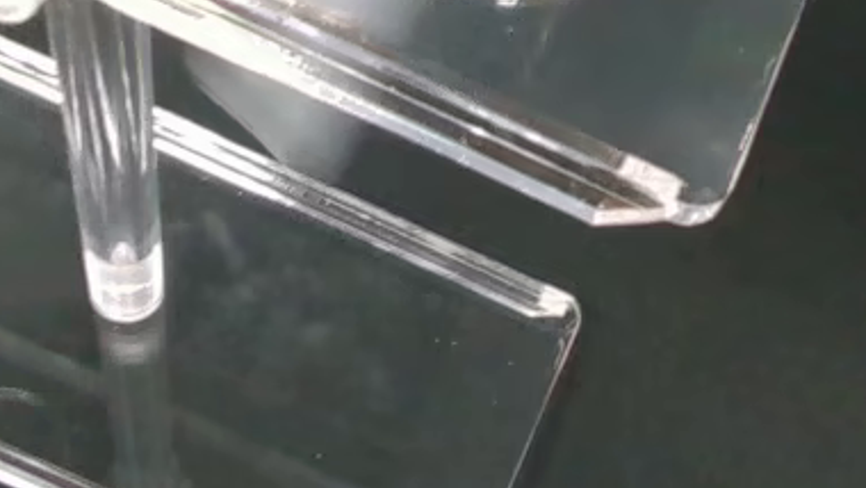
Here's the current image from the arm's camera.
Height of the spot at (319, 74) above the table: 18cm
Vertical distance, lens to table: 31cm
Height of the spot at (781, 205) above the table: 0cm
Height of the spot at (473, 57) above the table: 18cm
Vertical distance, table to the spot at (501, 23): 19cm
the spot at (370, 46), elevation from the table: 18cm
